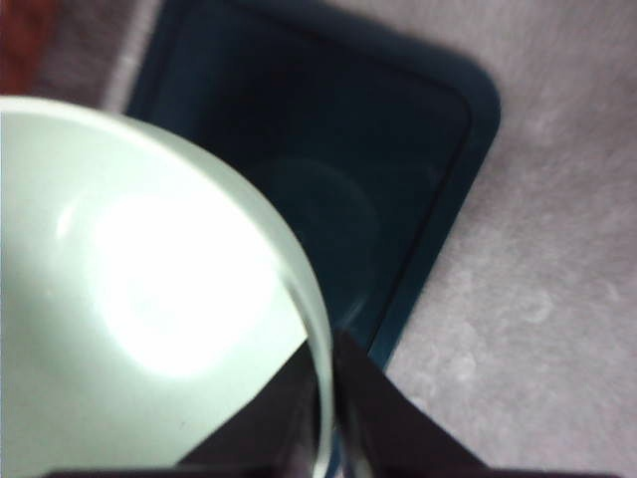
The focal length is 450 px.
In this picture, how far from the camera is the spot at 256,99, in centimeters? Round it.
21 centimeters.

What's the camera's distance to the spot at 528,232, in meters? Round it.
0.20 meters.

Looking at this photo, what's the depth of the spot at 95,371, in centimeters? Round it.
15 centimeters.

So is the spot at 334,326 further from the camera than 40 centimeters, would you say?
No.

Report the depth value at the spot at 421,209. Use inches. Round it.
8 inches.

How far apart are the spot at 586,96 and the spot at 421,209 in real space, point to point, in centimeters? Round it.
8 centimeters.

